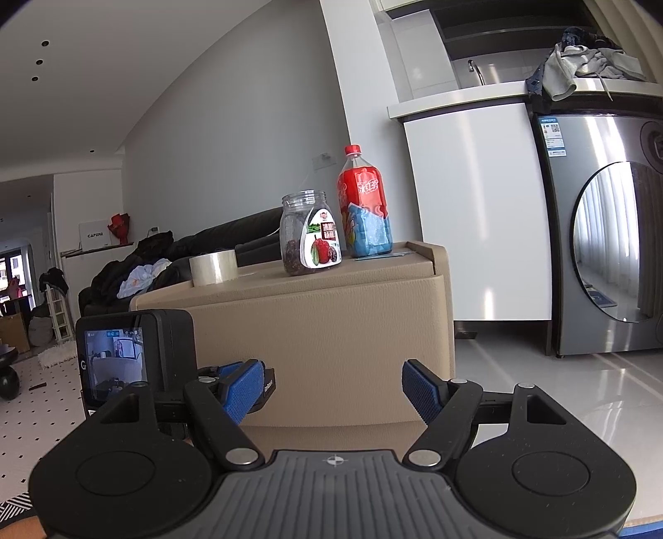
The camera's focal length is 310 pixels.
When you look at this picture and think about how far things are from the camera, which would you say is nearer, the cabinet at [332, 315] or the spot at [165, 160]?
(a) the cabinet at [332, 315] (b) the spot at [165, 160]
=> a
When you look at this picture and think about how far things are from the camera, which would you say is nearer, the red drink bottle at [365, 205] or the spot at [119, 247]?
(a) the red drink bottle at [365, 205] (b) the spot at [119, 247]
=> a
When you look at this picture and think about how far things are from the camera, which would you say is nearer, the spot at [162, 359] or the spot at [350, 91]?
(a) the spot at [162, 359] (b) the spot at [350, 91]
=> a
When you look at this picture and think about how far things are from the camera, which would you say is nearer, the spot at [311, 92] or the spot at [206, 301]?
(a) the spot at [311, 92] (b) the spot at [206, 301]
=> b
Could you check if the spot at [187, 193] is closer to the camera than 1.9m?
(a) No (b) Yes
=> a
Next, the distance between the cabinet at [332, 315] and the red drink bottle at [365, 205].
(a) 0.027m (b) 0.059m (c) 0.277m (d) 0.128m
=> c
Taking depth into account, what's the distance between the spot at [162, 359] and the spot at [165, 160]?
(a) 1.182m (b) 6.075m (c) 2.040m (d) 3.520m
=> d
